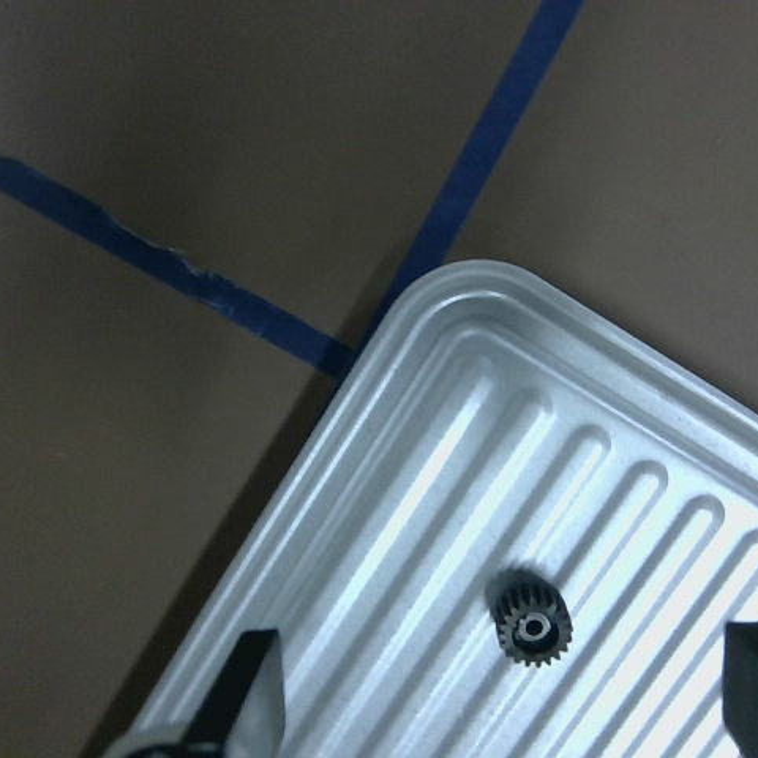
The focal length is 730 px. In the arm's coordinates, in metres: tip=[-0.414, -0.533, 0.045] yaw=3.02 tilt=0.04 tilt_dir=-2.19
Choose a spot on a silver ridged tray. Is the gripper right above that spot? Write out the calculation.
Silver ridged tray: at (501, 433)
Spot straight below the gripper: (481, 564)
Offset right in the image: about 0.006 m
Offset up in the image: about 0.039 m
Image right, in the arm's axes = (cos(yaw), sin(yaw)) = (cos(3.02), sin(3.02)) = (-0.993, 0.121)
Image up, in the arm's axes = (-sin(yaw), cos(yaw)) = (-0.121, -0.993)
Move = offset right * image right + offset up * image up = 0.006 * (-0.993, 0.121) + 0.039 * (-0.121, -0.993) = (-0.011, -0.038) m
New position = tip + move = (-0.414, -0.533) + (-0.011, -0.038) = (-0.425, -0.571) m
Distance to move = sqrt((-0.011)^2 + (-0.038)^2) = 0.040 m
Lined up (within 0.02 m)? 0.040 >= 0.02, so no
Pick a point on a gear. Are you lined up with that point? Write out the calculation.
Gear: at (529, 608)
Spot straight below the gripper: (481, 564)
Offset right in the image: about 0.013 m
Offset up in the image: about -0.009 m
Image right, in the arm's axes = (cos(yaw), sin(yaw)) = (cos(3.02), sin(3.02)) = (-0.993, 0.121)
Image up, in the arm's axes = (-sin(yaw), cos(yaw)) = (-0.121, -0.993)
Move = offset right * image right + offset up * image up = 0.013 * (-0.993, 0.121) + (-0.009) * (-0.121, -0.993) = (-0.012, 0.011) m
New position = tip + move = (-0.414, -0.533) + (-0.012, 0.011) = (-0.426, -0.522) m
Distance to move = sqrt((-0.012)^2 + 0.011^2) = 0.016 m
Lined up (within 0.02 m)? 0.016 < 0.02, so yes
